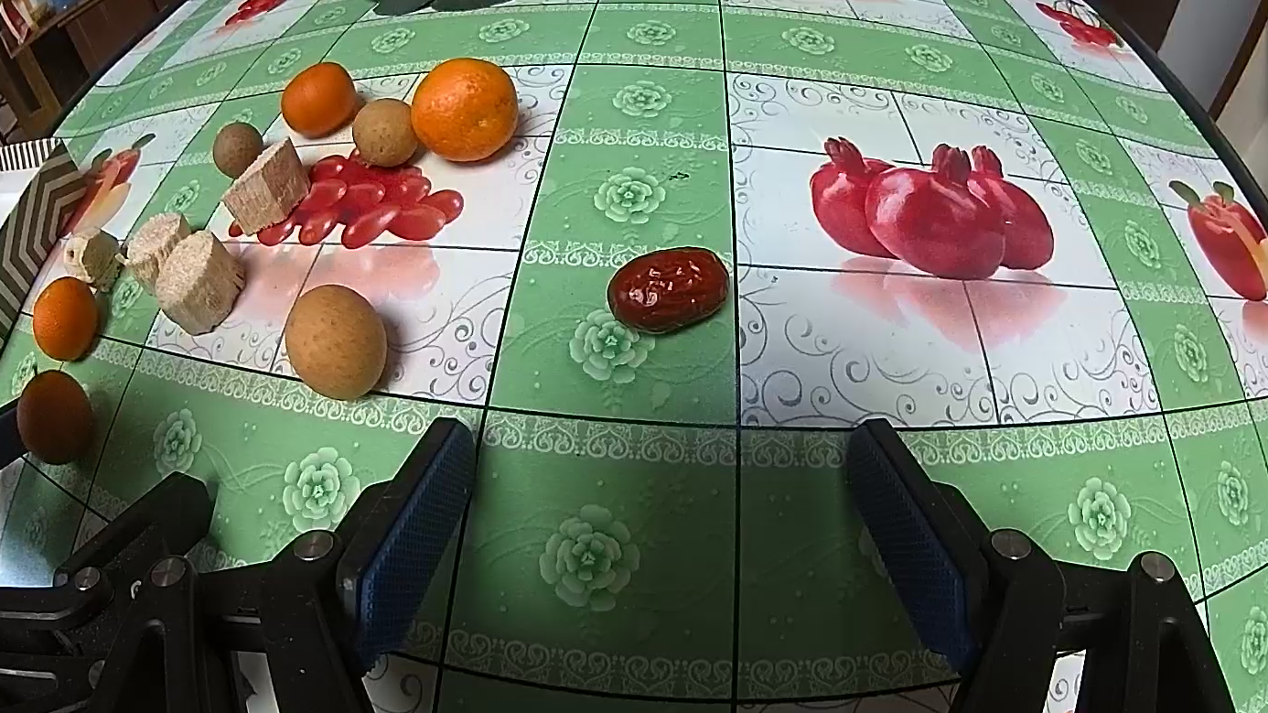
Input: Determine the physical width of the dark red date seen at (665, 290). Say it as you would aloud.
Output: Eighteen millimetres
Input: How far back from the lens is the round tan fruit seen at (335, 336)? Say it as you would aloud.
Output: One hundred twelve millimetres
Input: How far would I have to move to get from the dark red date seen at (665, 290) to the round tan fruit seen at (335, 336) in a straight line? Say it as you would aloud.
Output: Seventy-six millimetres
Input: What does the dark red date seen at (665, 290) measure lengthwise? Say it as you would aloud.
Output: Twenty-eight millimetres
